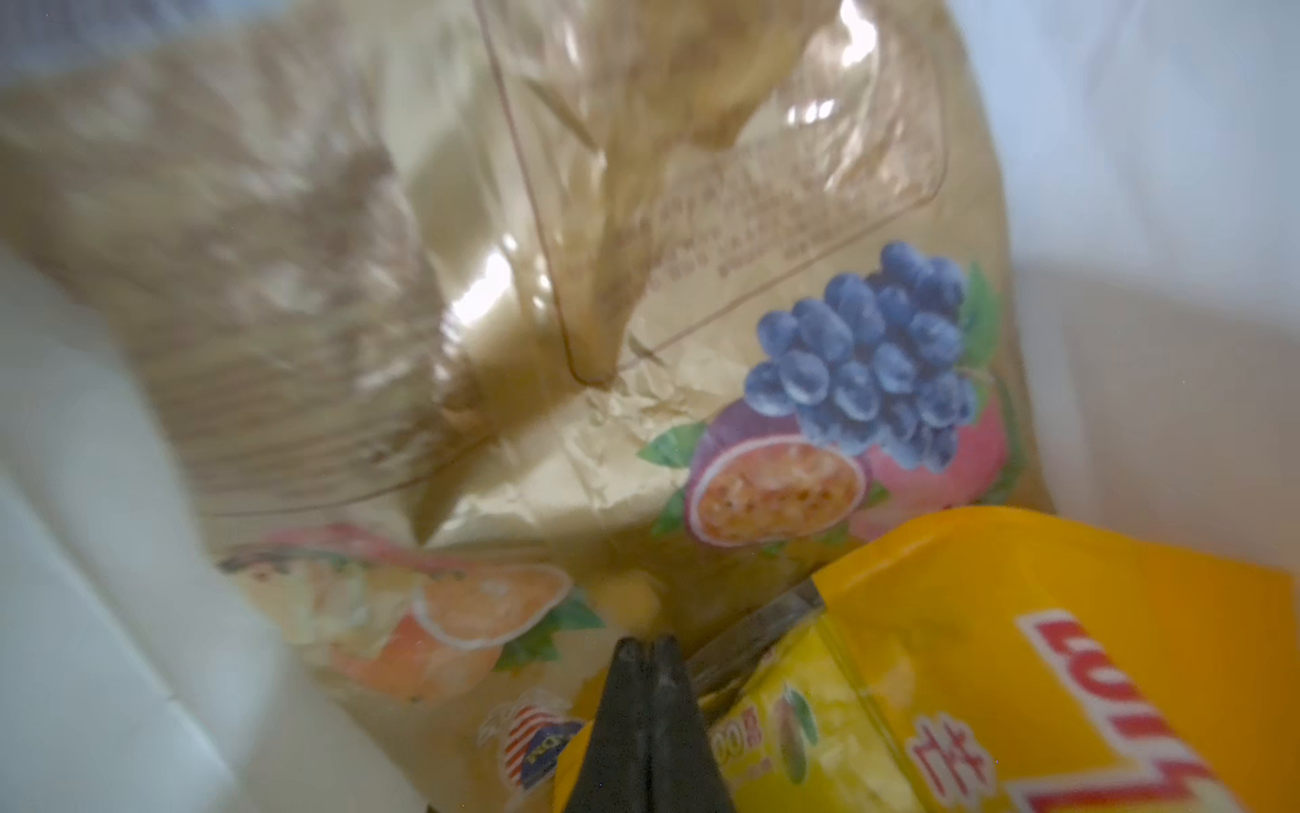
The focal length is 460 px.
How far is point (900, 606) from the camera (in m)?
0.08
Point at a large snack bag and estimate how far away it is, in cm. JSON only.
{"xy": [548, 289], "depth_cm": 6.2}
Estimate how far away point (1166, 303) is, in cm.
8.7
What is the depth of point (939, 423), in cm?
8.7
